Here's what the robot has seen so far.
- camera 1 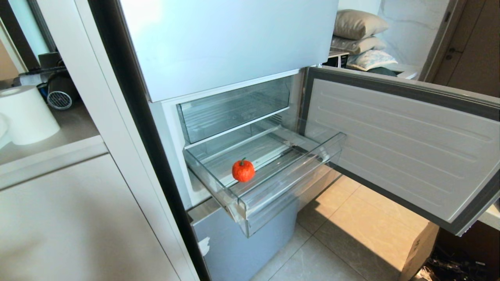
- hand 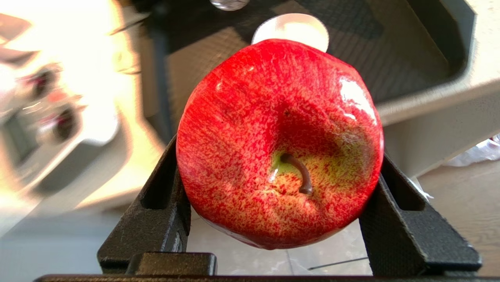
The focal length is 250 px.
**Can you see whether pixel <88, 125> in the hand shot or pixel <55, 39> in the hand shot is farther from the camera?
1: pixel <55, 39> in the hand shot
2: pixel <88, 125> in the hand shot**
1: pixel <55, 39> in the hand shot

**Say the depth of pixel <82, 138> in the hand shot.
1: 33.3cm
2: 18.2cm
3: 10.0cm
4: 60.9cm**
1: 33.3cm

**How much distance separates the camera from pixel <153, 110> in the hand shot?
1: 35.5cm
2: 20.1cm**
1: 35.5cm

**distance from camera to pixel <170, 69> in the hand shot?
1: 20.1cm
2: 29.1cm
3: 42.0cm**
3: 42.0cm

